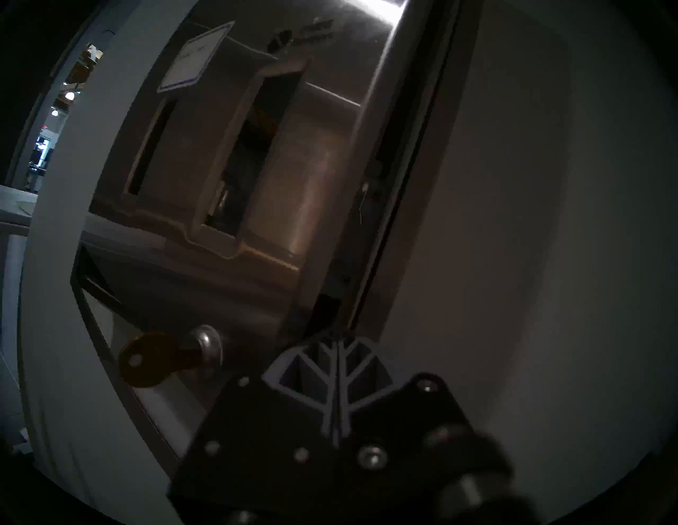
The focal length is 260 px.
the spot at (460,185) z distance from camera = 231 millimetres
depth of the spot at (463,125) = 234 millimetres
shallower of the spot at (426,321) and the spot at (129,479) = the spot at (426,321)
